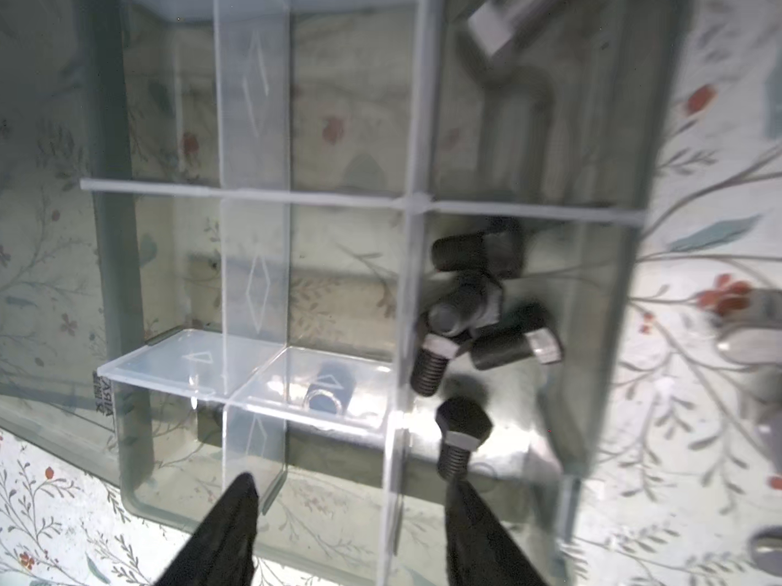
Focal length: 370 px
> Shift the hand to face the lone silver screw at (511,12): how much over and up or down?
right: 56 millimeters, up: 108 millimeters
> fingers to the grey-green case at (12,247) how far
about 270 millimeters
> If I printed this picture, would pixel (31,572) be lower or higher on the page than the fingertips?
lower
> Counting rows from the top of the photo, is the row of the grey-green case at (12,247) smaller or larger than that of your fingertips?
smaller
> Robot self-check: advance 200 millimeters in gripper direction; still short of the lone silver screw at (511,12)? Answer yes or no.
no
